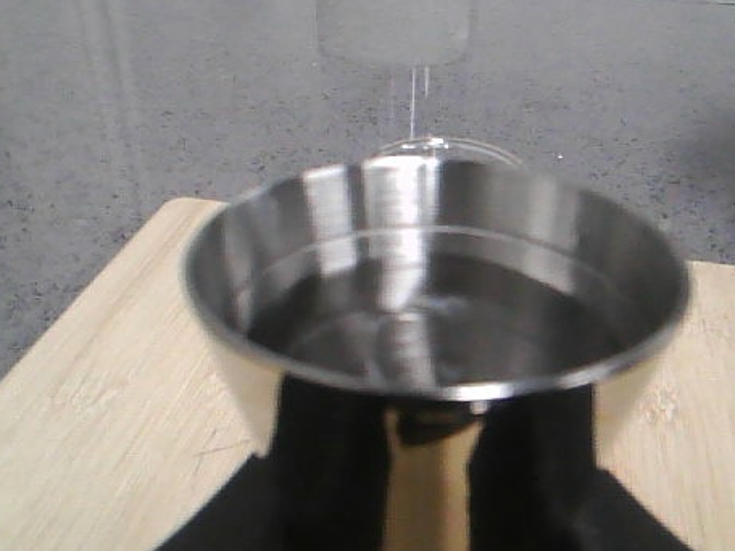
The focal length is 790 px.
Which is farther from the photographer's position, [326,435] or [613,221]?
[613,221]

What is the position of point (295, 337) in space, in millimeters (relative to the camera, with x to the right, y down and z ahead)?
(-8, 7, 95)

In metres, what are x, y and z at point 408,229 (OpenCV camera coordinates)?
(0.005, -0.006, 0.099)

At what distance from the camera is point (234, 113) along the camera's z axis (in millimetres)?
448

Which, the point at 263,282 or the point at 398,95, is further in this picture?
the point at 398,95

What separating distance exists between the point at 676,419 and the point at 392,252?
0.540 feet

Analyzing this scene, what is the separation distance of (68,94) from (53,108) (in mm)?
21

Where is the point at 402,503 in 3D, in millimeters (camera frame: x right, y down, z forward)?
(3, 18, 65)

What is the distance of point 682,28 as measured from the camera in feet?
1.998

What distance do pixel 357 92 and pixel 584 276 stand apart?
0.409 metres

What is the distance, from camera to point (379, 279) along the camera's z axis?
0.099 m

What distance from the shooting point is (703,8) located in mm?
659

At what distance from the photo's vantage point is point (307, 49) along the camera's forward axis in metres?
0.541

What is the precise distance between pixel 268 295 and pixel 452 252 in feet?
0.075

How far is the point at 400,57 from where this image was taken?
0.535m

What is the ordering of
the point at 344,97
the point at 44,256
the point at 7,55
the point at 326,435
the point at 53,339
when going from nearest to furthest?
the point at 326,435 < the point at 53,339 < the point at 44,256 < the point at 344,97 < the point at 7,55

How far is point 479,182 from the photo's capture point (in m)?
0.092

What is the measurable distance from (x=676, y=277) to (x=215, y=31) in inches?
21.38

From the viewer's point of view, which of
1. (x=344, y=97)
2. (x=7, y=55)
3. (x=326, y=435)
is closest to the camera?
(x=326, y=435)

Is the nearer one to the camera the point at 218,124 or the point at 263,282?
the point at 263,282

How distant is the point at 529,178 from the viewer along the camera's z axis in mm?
89

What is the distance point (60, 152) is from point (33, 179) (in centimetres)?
2.9

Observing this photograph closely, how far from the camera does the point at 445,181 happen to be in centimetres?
9.5
